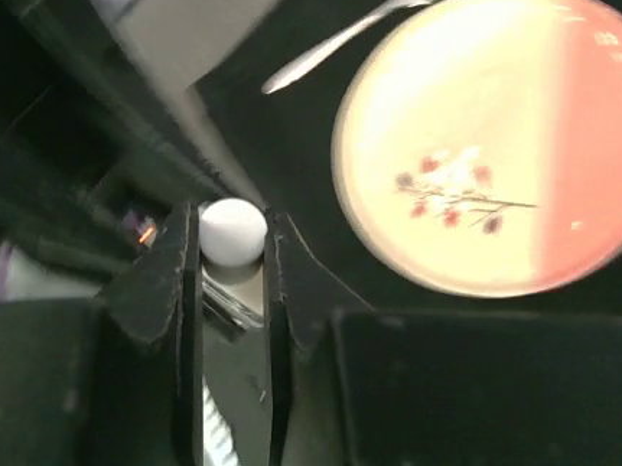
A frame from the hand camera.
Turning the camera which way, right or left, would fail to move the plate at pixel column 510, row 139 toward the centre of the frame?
Left.
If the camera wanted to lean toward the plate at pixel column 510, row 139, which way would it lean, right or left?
Right.
